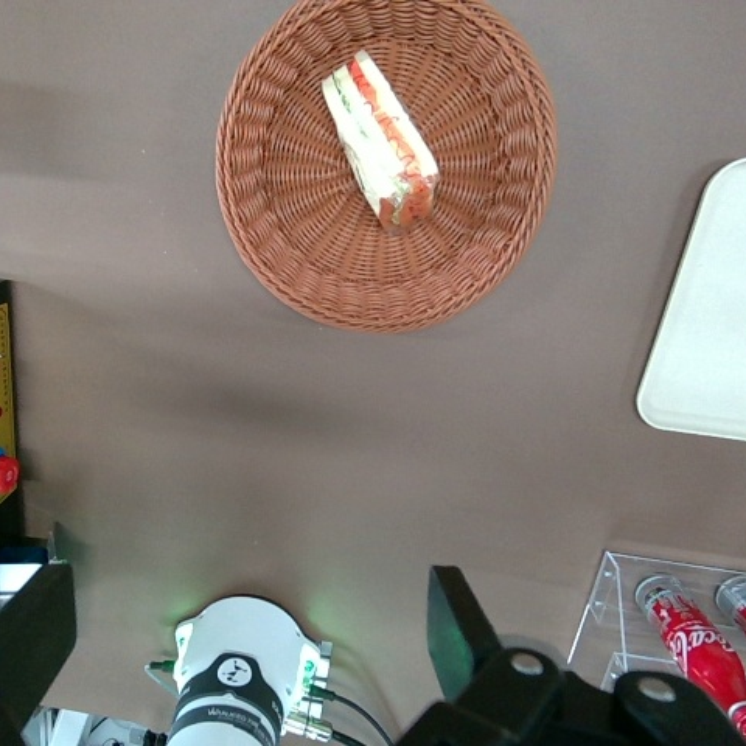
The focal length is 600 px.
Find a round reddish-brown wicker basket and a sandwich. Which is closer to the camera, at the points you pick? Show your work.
Round reddish-brown wicker basket: pixel (266, 233), depth ≈ 57.9 cm
Sandwich: pixel (379, 137), depth ≈ 47.5 cm
Comparison: 47.5 < 57.9
Answer: sandwich
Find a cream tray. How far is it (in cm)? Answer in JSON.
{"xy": [734, 311], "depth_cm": 57.9}
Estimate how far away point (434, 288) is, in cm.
57.9
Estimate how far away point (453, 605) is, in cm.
12.5
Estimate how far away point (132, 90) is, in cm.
57.7
